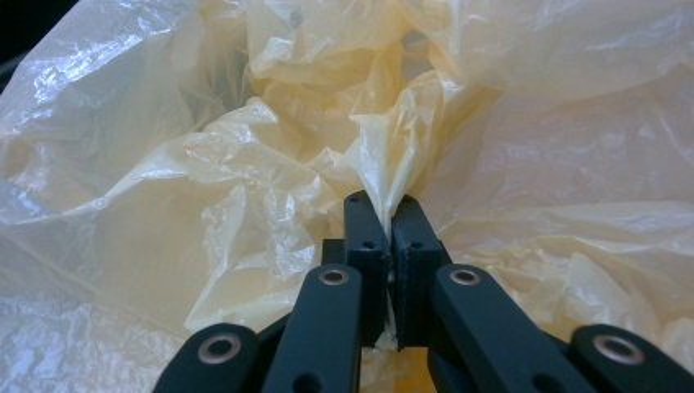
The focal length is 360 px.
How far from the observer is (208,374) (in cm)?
5.4

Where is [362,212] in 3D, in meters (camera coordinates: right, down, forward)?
(0.005, 0.004, 0.100)

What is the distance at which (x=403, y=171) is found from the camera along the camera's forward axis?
10.3 centimetres

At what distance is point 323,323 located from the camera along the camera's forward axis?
0.060 m

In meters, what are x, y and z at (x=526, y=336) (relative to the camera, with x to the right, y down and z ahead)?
(0.029, 0.022, 0.057)

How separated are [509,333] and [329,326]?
2.9cm

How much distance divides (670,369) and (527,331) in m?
0.020

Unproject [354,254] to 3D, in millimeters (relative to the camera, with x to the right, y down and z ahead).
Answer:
(2, 13, 80)

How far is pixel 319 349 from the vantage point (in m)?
0.055

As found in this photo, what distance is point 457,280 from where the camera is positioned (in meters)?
0.072

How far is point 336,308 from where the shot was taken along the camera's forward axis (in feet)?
0.210

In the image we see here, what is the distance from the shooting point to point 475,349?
56 millimetres

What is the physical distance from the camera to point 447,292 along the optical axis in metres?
0.068

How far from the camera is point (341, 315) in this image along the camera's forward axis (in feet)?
0.205
